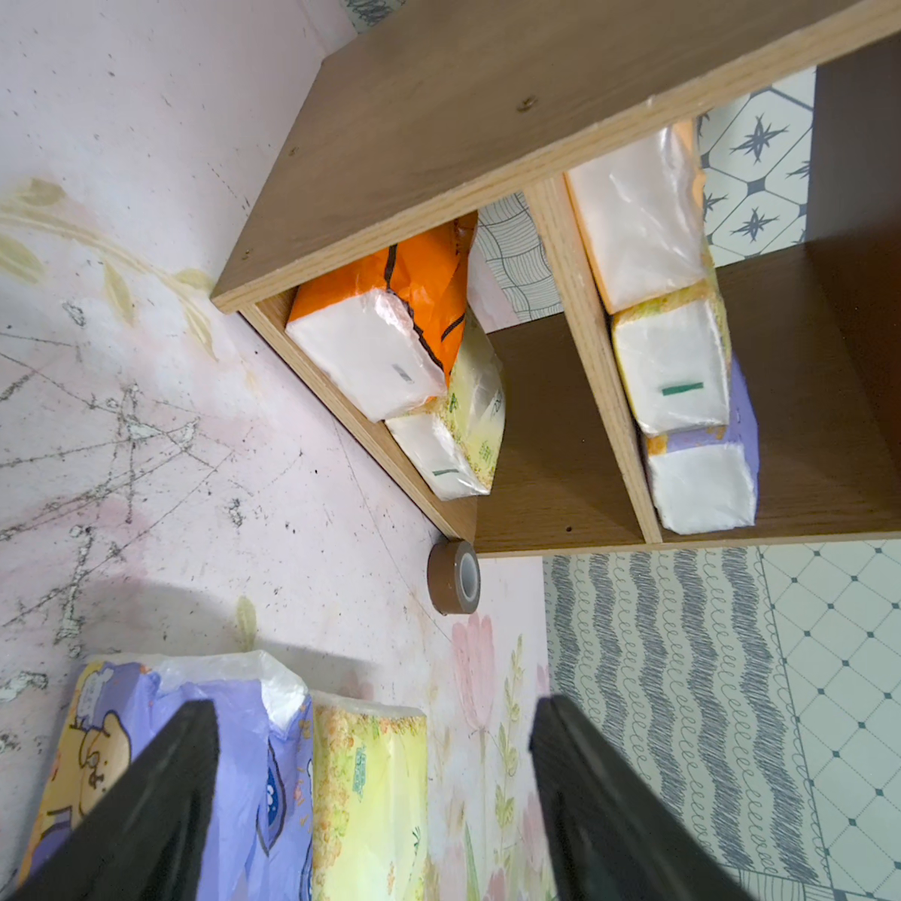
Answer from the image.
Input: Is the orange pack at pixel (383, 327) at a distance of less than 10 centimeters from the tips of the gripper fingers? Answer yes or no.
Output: No.
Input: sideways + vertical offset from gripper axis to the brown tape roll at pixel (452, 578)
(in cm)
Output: Right: 6.2 centimeters / down: 19.3 centimeters.
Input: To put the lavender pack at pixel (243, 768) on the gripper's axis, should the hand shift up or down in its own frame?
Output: Down.
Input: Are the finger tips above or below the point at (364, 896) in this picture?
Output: Above.
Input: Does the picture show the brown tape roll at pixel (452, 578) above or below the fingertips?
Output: Above.
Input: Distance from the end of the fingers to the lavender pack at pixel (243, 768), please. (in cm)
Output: 11.8 centimeters.
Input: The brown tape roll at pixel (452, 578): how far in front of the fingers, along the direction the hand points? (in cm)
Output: 25.9 centimeters.
